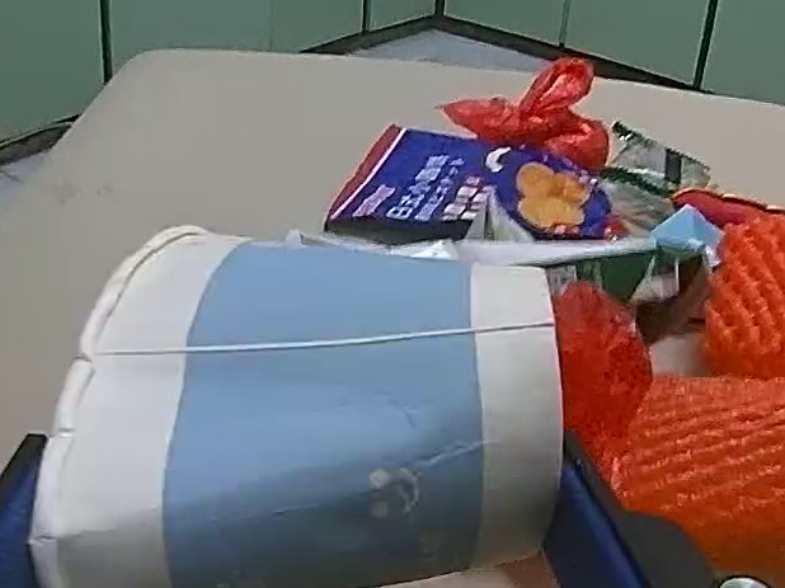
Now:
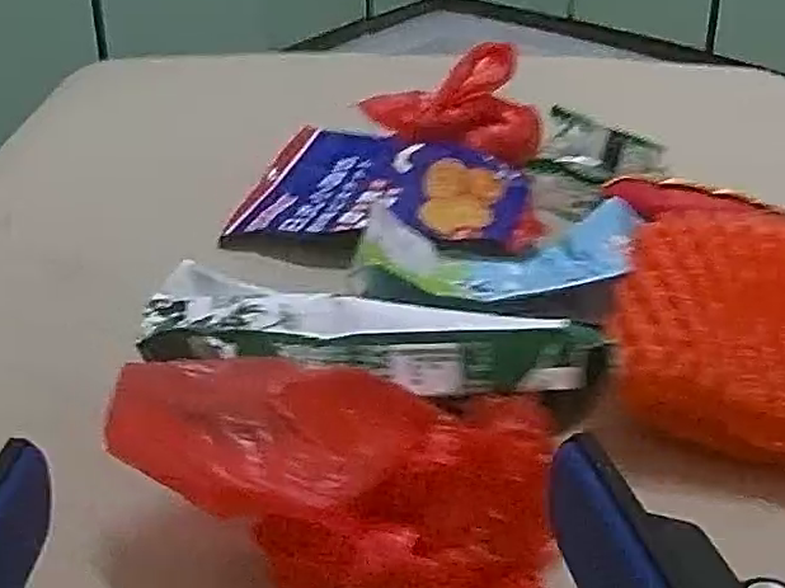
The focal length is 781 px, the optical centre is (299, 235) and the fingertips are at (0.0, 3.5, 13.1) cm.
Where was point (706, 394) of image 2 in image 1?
out of view
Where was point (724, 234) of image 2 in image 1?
out of view
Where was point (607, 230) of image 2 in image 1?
[685, 233]
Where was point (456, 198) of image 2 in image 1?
[548, 198]
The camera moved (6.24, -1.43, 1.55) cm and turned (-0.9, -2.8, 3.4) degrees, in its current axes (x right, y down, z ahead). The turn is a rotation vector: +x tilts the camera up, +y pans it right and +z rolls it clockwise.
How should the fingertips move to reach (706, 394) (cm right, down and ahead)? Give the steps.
In image 1: out of view, so can't triangulate
Depth by eye ≈ 19.9 cm
Right of the camera ≈ 11.7 cm
Down from the camera ≈ 4.5 cm
From the fingertips = (right, down, depth) - fingertips = (11.7, 4.5, 19.9) - (0.0, 3.5, 13.1) = (11.7, 1.0, 6.8) cm
Between the fingers? no
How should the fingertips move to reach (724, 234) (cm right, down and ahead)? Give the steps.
In image 1: out of view, so can't triangulate
Depth by eye ≈ 21.5 cm
Right of the camera ≈ 13.1 cm
Down from the camera ≈ -0.1 cm
From the fingertips = (right, down, depth) - fingertips = (13.1, -0.1, 21.5) - (0.0, 3.5, 13.1) = (13.1, -3.6, 8.4) cm
Between the fingers? no
